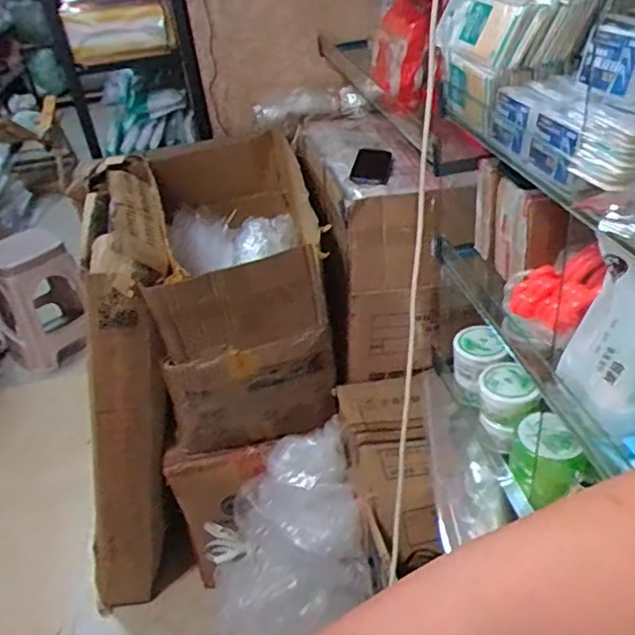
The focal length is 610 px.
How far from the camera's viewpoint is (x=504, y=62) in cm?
72.7

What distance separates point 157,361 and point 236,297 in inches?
9.94

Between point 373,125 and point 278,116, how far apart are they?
28.9 centimetres

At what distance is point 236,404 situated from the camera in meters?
1.284

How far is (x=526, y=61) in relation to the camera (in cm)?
72.6

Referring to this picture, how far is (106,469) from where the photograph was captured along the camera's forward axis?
136.9 centimetres

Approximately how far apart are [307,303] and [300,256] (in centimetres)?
11.2

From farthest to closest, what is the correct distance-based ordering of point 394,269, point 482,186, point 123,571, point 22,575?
point 22,575 → point 123,571 → point 394,269 → point 482,186

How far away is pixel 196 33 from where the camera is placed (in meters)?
1.642

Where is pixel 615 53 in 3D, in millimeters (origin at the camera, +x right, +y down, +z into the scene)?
(299, -265, 608)

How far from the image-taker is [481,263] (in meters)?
1.030

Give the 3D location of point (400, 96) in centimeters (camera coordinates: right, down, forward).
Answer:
(16.1, -42.9, 117.7)

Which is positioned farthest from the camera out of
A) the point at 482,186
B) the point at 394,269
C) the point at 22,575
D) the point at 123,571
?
the point at 22,575

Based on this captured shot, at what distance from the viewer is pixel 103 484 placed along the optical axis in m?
1.375

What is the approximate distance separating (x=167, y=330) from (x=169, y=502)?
0.474 m

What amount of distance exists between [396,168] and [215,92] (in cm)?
79.2

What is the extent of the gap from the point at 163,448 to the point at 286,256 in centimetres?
53.3

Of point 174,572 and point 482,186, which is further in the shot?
point 174,572

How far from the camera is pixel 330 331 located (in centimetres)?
126.5

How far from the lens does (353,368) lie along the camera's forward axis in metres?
1.332

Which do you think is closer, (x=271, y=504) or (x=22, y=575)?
(x=271, y=504)

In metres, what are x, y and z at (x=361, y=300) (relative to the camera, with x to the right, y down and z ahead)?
(0.089, -0.035, 1.237)

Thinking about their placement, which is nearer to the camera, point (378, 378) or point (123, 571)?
point (378, 378)
